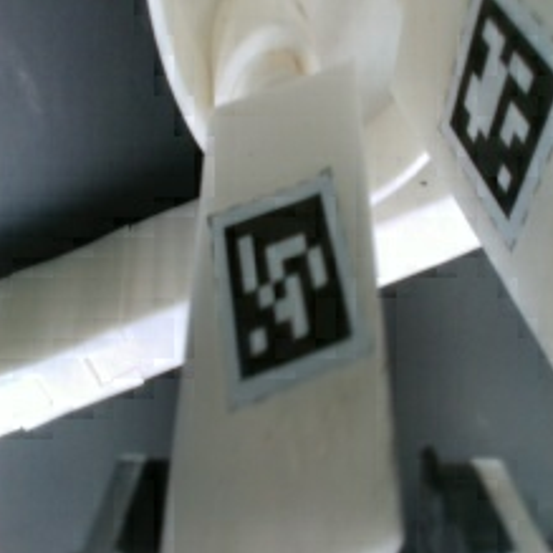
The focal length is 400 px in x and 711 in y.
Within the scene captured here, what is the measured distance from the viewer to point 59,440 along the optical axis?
0.735ft

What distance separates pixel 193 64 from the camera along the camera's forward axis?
0.114m

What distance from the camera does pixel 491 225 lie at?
0.318 ft

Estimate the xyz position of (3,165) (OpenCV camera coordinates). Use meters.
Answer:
(-0.100, -0.023, 0.147)

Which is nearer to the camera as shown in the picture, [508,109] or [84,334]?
[508,109]

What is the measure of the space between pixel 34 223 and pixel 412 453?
0.823 feet

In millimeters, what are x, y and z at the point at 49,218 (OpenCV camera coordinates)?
(-90, -13, 160)

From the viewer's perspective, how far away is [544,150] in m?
0.085

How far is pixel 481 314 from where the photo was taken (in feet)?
0.753

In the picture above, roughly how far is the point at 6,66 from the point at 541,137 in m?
0.155

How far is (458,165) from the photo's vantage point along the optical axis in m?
0.104

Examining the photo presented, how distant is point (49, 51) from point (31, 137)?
22 mm

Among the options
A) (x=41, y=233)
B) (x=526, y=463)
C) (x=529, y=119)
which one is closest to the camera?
(x=529, y=119)

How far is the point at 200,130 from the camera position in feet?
0.376

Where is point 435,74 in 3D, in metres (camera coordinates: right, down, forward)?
(0.043, -0.031, 0.109)

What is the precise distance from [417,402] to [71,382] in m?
0.204

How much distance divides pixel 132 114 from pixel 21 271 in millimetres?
68

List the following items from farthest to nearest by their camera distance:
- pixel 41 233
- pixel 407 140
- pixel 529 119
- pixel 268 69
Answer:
pixel 41 233
pixel 407 140
pixel 268 69
pixel 529 119

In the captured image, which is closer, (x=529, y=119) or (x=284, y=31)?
(x=529, y=119)

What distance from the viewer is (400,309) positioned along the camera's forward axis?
0.217 m

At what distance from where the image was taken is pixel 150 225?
0.545ft

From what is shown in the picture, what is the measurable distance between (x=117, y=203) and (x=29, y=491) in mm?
146

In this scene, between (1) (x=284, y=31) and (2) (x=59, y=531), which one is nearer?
(1) (x=284, y=31)
